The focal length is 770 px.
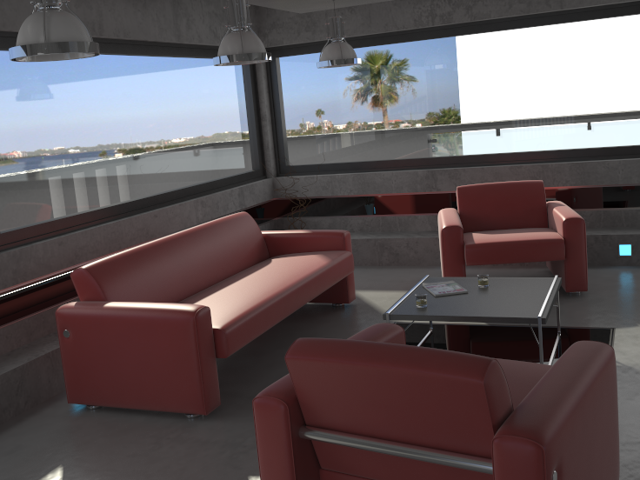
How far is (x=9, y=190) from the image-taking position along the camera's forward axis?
17.9 feet

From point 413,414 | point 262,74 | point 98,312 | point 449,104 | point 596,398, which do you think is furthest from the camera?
point 262,74

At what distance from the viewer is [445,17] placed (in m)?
7.88

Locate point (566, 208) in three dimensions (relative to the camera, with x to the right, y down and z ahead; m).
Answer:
(2.15, -0.28, 6.74)

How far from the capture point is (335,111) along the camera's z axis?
874cm

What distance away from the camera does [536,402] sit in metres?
2.70

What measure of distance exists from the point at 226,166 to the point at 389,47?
2.20 m

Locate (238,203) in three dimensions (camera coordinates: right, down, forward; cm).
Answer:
(-87, -40, 823)

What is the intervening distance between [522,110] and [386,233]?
1.93 m

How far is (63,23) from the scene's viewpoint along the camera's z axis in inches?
131

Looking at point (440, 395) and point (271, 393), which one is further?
point (271, 393)

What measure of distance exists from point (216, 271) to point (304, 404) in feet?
10.3

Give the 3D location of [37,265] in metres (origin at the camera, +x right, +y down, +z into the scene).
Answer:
(-2.01, 0.18, 5.49)

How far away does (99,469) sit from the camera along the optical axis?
4.03 meters

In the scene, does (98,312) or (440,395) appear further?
(98,312)

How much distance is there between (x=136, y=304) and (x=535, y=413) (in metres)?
2.73

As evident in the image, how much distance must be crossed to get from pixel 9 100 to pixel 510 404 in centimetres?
427

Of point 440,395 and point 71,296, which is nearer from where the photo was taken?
point 440,395

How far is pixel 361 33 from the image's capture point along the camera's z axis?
27.1ft

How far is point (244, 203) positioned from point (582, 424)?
5.95 m

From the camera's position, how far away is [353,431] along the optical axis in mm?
2944

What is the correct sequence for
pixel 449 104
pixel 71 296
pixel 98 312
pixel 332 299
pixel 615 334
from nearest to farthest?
pixel 98 312 < pixel 615 334 < pixel 71 296 < pixel 332 299 < pixel 449 104

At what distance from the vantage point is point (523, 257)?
6335mm
